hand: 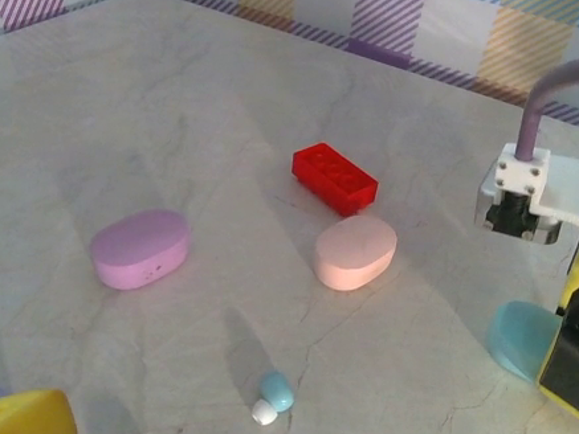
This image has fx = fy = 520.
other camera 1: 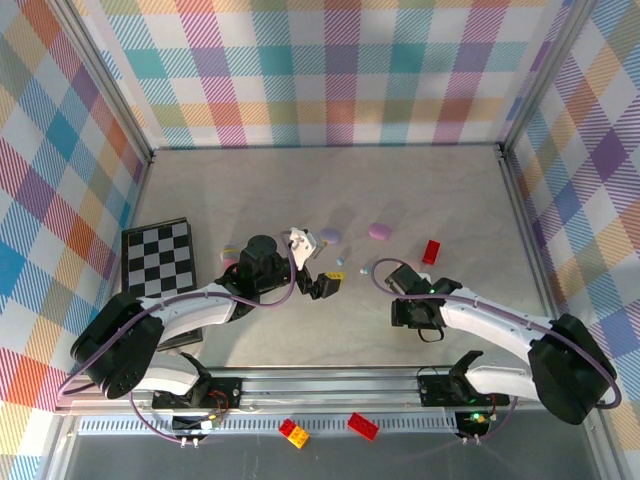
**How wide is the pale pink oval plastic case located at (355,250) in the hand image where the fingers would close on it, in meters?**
0.044 meters

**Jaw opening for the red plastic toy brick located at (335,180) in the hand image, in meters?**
0.037 meters

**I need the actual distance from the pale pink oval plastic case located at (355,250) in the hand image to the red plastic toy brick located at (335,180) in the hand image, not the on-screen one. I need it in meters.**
0.078 meters

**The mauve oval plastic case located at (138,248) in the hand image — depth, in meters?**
0.305 meters

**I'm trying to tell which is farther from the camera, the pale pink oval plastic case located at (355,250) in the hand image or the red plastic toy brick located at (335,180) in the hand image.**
The red plastic toy brick

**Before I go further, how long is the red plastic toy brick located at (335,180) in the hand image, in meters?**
0.070 meters

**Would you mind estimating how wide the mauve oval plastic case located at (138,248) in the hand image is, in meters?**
0.059 meters

